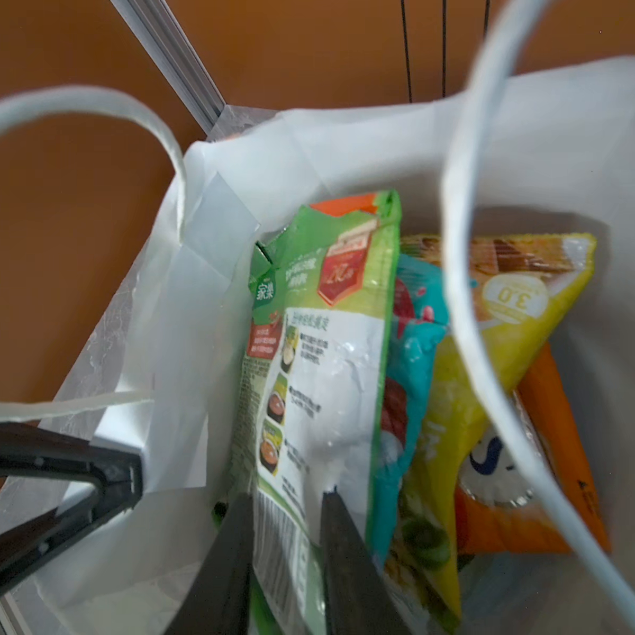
does the gripper need to shift right to line up with the yellow pouch seen at (x=532, y=274)
Return a boolean.
Answer:
True
gripper pushed 4 centimetres where it points... still short of the yellow pouch seen at (x=532, y=274)? Return a boolean.
Answer:
True
My camera shows the yellow pouch seen at (x=532, y=274); should I move up or down in this frame to point straight at it? Tell me briefly.
Answer:
Should be up.
